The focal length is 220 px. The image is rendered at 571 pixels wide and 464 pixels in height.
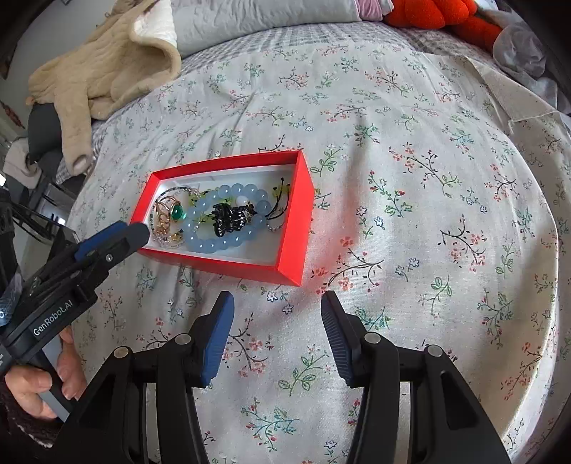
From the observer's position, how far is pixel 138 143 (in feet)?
1.30

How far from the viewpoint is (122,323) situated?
8.61 inches

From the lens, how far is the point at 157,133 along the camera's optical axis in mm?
386

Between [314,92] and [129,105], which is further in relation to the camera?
[129,105]

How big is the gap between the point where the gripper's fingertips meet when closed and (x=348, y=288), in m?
0.06

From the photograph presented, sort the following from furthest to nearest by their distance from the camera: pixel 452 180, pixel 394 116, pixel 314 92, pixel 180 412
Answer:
pixel 314 92, pixel 394 116, pixel 452 180, pixel 180 412

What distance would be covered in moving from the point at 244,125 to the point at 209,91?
0.630ft

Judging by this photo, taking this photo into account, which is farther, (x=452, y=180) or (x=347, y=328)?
(x=452, y=180)

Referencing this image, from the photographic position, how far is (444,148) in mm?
178

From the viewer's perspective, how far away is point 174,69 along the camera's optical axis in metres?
0.37

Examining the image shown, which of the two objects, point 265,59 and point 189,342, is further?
point 265,59

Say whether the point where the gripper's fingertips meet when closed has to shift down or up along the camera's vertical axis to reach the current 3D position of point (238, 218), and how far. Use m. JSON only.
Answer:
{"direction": "up", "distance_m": 0.053}

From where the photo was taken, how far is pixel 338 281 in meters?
0.17

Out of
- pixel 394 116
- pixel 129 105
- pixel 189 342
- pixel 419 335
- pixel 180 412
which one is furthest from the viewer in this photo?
pixel 129 105

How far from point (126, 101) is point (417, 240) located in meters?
0.83

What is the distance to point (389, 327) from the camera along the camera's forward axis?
0.14 metres

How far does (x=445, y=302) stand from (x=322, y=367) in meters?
0.11

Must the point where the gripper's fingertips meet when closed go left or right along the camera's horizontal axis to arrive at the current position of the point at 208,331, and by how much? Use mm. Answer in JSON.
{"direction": "left", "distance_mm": 31}

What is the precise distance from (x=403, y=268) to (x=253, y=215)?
128mm

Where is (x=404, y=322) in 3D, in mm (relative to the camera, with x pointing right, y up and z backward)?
(97, -62, -141)

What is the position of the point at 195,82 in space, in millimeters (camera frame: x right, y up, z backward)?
(-182, 346, -361)

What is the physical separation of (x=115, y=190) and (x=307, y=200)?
0.37 m

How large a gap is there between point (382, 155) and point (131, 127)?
0.63 m

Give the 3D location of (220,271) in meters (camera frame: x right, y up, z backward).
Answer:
(-0.050, -0.025, -0.180)

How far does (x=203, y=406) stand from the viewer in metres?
0.14

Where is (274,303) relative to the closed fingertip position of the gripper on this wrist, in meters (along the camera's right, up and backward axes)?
(-0.005, -0.015, -0.049)

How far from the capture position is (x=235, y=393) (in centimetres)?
14.8
